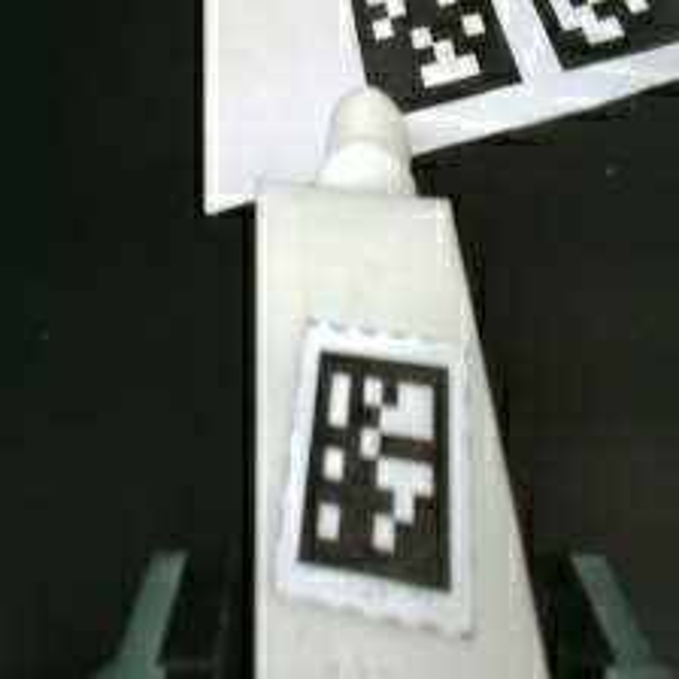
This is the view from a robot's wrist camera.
1. How far away from the viewer does the spot at pixel [447, 174] sit?
A: 1417 mm
B: 299 mm
C: 137 mm
D: 651 mm
C
2. How far away from the viewer does the spot at pixel [659, 316] sit?
A: 80 mm
B: 116 mm
C: 167 mm
D: 242 mm
B
3. How far away from the viewer does the spot at pixel [441, 507] sit?
A: 34 mm
B: 63 mm
B
4. How far away from the viewer does the spot at pixel [601, 550] sit?
A: 50 mm
B: 96 mm
B
5. How far away from the viewer does the spot at pixel [13, 616] sit?
A: 96 mm
B: 24 mm
C: 48 mm
D: 12 mm
A
6. How far away from the viewer does the spot at pixel [459, 431] sit?
A: 37 mm
B: 119 mm
C: 67 mm
C
7. need distance the spot at pixel [601, 550] to the spot at pixel [447, 174]
A: 40 mm
B: 69 mm
C: 23 mm
D: 118 mm
B
8. Distance of the spot at pixel [68, 398] from the lens?
A: 58 mm
B: 231 mm
C: 461 mm
D: 115 mm
D
